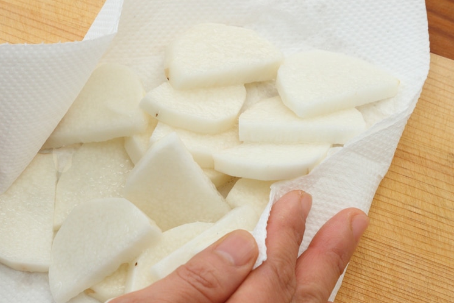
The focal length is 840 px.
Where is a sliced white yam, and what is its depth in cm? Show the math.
Position in the image: (297, 127)
Edge pixels: (239, 122), (365, 127)
Span in the image = sqrt((365 - 239)**2 + (127 - 122)**2) = 126 px
Actual span ~ 6.1 cm
Distance from the camera = focal length * actual span / span in the image = 840 * 6.1 / 126 = 40.7 cm
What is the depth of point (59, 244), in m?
0.40
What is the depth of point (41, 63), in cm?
38.7
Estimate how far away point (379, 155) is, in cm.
41.5
